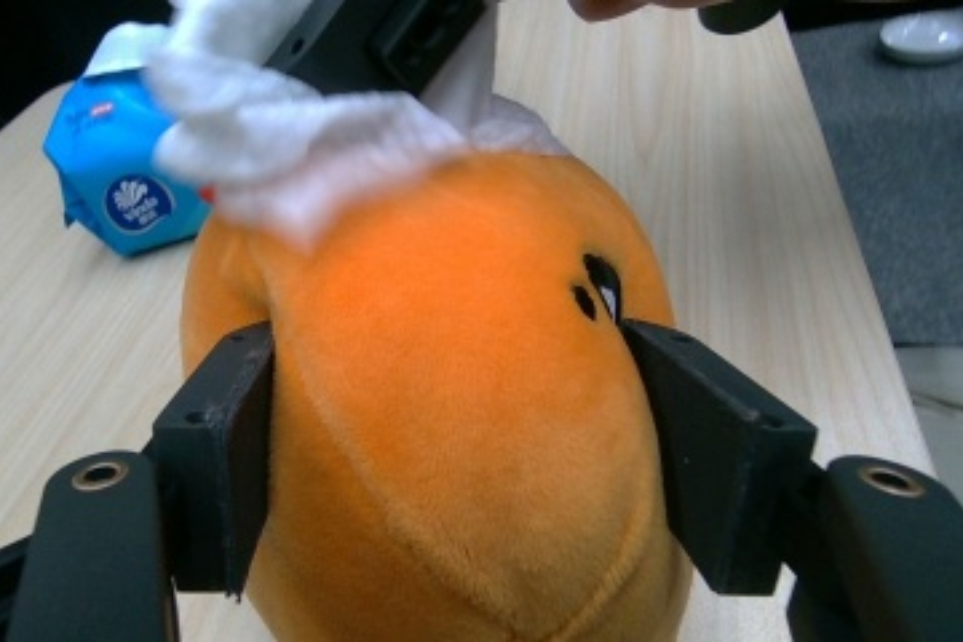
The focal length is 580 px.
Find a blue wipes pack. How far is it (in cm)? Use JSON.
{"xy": [140, 207], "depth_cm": 28.3}
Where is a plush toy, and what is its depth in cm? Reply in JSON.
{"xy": [466, 528], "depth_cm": 6.4}
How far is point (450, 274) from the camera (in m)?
0.080
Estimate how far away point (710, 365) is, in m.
0.074
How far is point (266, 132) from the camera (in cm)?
9.0
